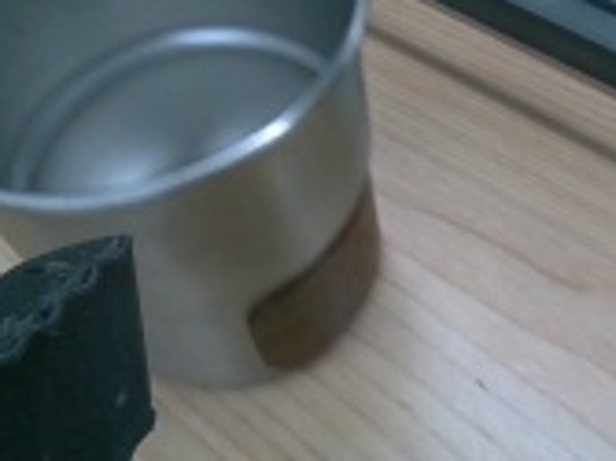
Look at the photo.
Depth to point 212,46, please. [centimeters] Its depth is about 18 centimeters.
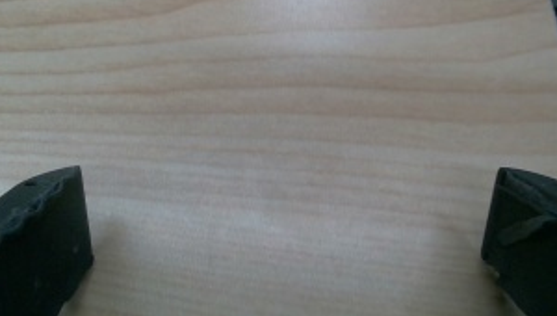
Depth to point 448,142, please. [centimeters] Its depth is about 12 centimeters.
